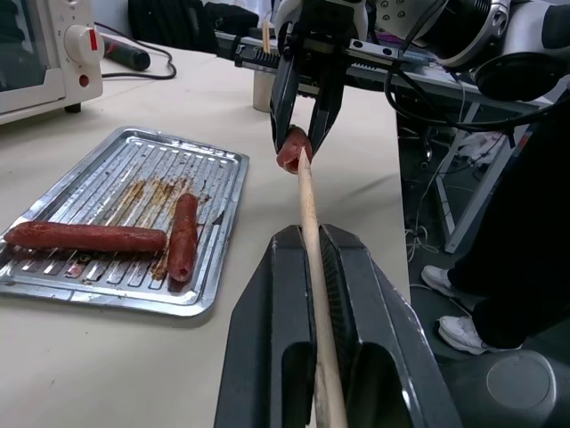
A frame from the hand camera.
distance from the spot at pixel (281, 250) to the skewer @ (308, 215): 1.1 inches
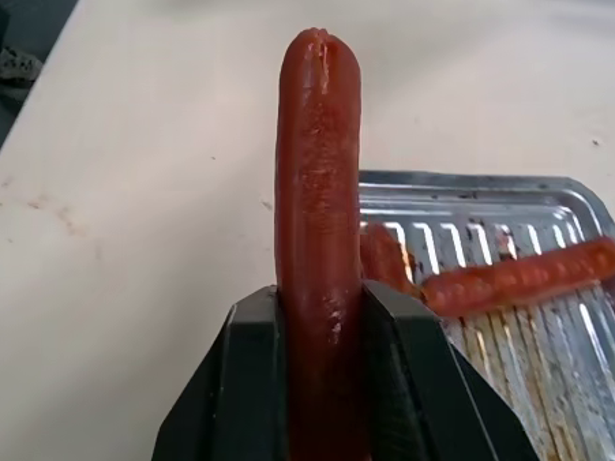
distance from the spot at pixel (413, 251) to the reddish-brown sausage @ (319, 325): 5.7 inches
